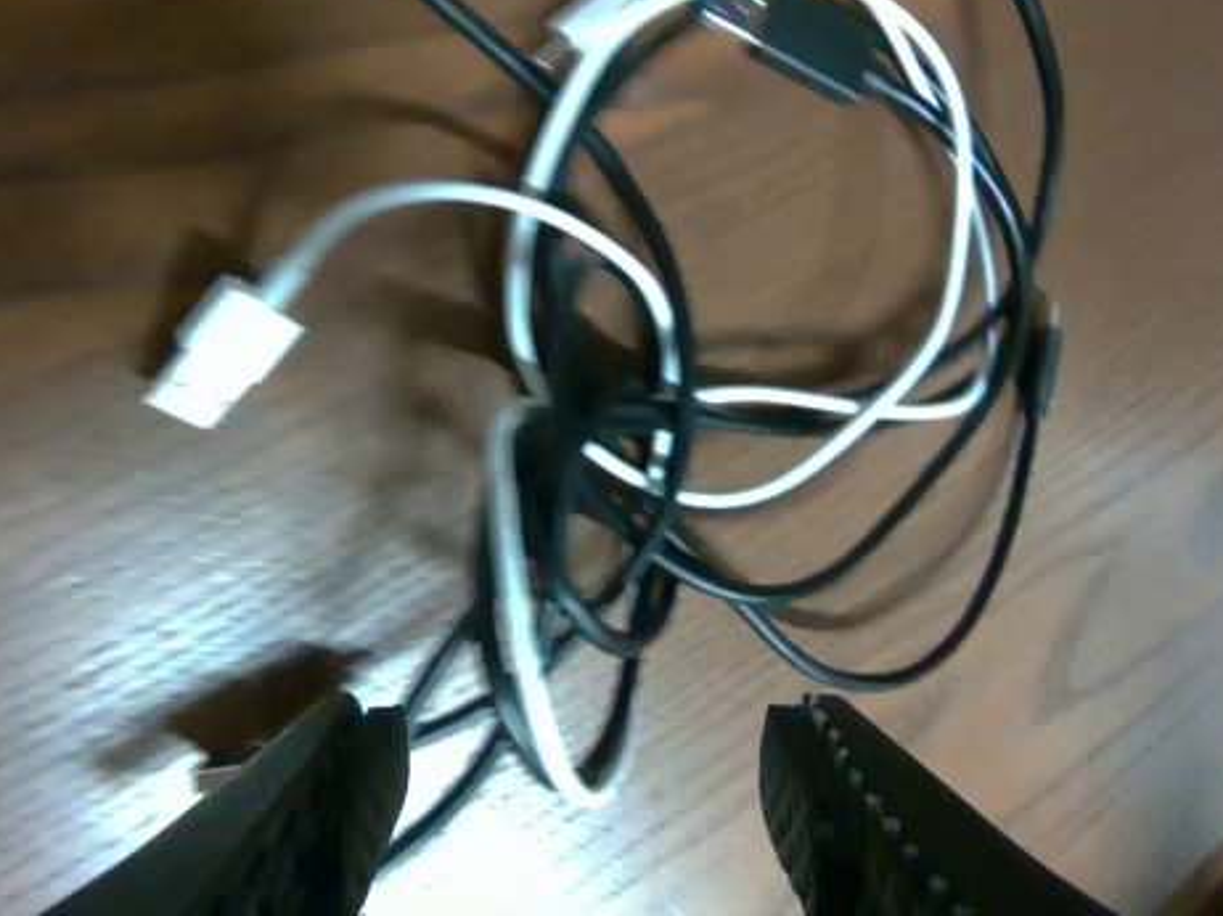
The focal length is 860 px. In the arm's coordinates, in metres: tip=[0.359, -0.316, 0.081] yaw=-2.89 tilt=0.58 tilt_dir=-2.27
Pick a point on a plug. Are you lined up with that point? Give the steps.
Plug: pixel (236, 334)
Where the gripper would land: (374, 556)
Offset right in the image ≈ -0.026 m
Offset up in the image ≈ 0.044 m
Image right, in the arm's axes = (cos(yaw), sin(yaw)) = (cos(-2.89), sin(-2.89)) = (-0.969, -0.249)
Image up, in the arm's axes = (-sin(yaw), cos(yaw)) = (0.249, -0.969)
Move = offset right * image right + offset up * image up = -0.026 * (-0.969, -0.249) + 0.044 * (0.249, -0.969) = (0.036, -0.036) m
Goal = tip + move = (0.359, -0.316) + (0.036, -0.036) = (0.395, -0.352) m
Length of the move = sqrt(0.036^2 + (-0.036)^2) = 0.051 m
Lined up (within 0.02 m)? 0.051 >= 0.02, so no
